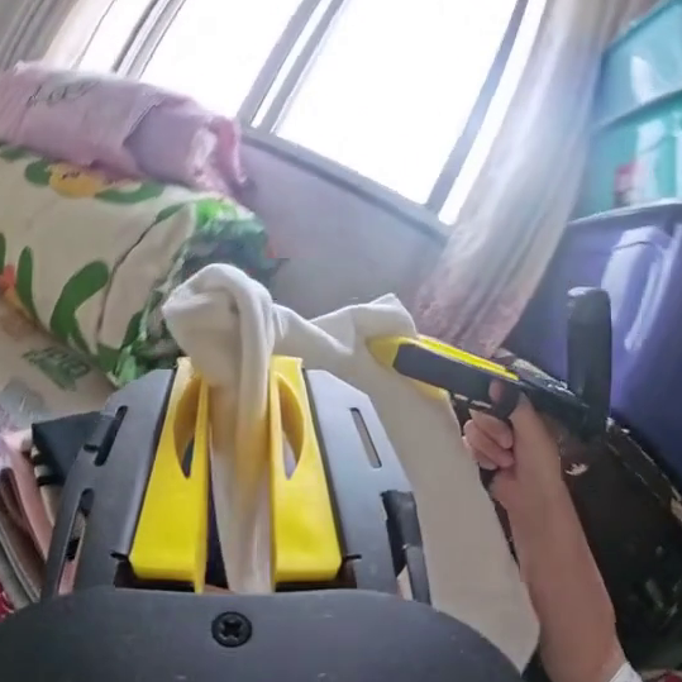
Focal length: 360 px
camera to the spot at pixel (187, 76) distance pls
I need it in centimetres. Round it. about 129 cm
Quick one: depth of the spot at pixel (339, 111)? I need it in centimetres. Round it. about 130 cm
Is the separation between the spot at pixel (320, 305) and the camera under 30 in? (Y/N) N
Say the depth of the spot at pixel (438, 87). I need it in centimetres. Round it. about 126 cm
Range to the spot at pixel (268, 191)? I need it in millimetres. about 1105 mm
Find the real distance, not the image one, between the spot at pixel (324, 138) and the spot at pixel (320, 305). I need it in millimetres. about 722 mm
